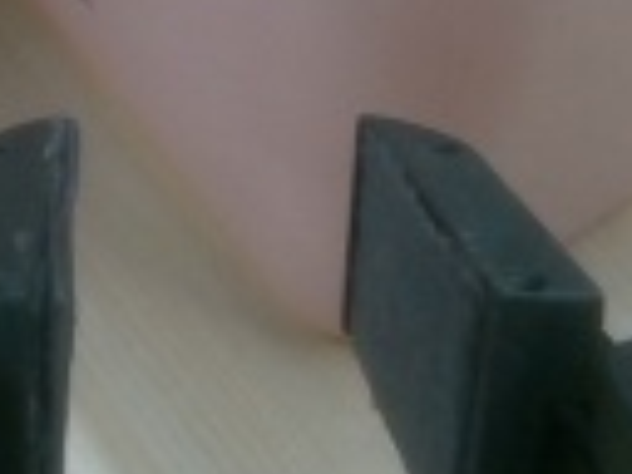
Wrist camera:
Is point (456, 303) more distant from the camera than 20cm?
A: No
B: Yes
A: No
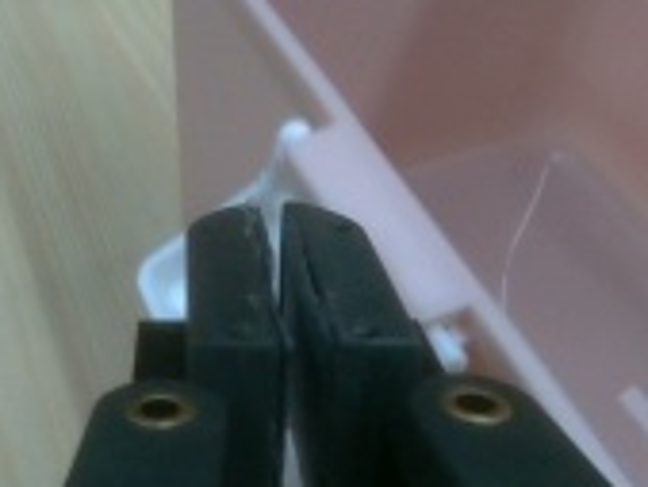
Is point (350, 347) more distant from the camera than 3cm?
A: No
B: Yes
B: Yes
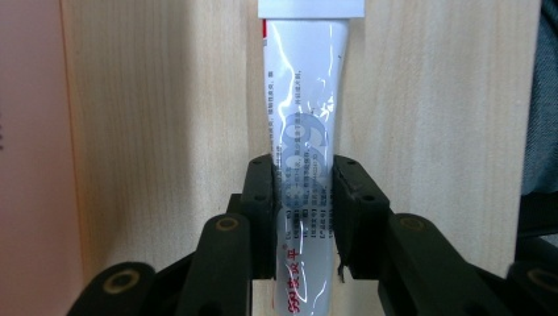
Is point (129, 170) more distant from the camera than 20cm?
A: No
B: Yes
A: No
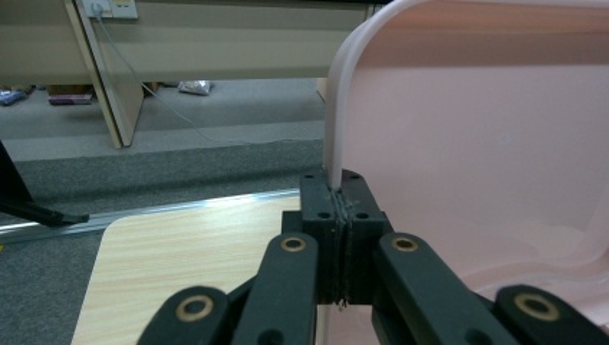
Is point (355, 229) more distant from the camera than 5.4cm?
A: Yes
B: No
A: Yes
